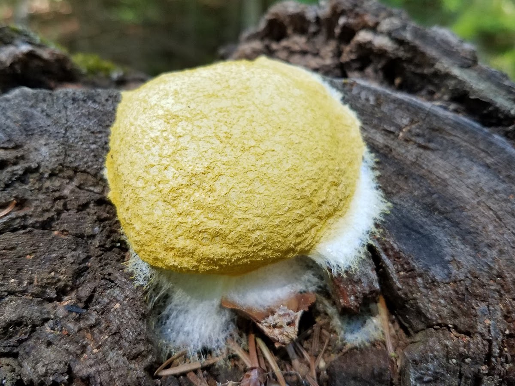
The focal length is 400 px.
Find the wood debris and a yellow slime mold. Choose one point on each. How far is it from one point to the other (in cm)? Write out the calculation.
Wood debris: at (278, 317), depth ≈ 9.4 cm
Yellow slime mold: at (231, 165), depth ≈ 8.6 cm
Gap across the image ≈ 3.7 cm
Depth gap = 9.4 − 8.6 = 0.8 cm
Distance = √(gap across the image² + depth gap²) = √(3.7² + 0.8²) = 3.8 cm
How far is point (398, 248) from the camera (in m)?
0.096
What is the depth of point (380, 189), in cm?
10.2
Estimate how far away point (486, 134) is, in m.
0.102
